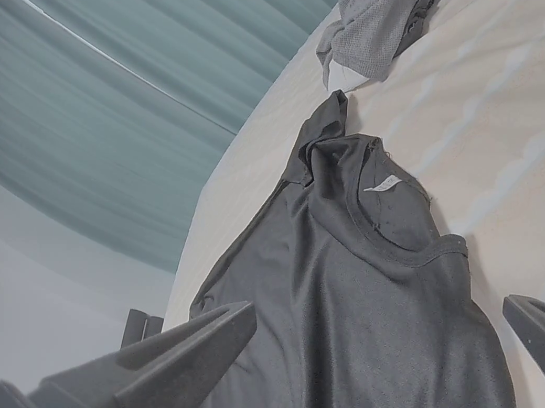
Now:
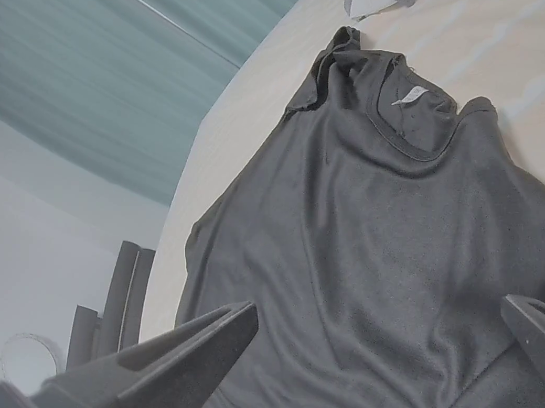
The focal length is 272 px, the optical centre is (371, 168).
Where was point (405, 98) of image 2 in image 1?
[381, 186]
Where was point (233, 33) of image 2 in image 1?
[227, 101]
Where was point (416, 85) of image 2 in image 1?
[391, 173]
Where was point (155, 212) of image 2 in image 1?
[161, 280]
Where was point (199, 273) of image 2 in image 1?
hidden
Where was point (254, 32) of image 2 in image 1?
[247, 99]
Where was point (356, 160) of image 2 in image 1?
[341, 247]
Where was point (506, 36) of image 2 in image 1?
[476, 116]
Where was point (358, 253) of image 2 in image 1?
[347, 353]
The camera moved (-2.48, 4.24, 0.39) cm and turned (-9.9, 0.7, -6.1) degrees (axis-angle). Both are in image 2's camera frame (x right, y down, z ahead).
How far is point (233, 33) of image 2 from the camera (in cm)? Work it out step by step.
Match in image 1: (227, 101)
Lens distortion: too large to triangulate
Depth ≈ 141.4 cm
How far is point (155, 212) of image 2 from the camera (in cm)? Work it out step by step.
Match in image 1: (161, 280)
Lens distortion: too large to triangulate
Depth ≈ 211.2 cm
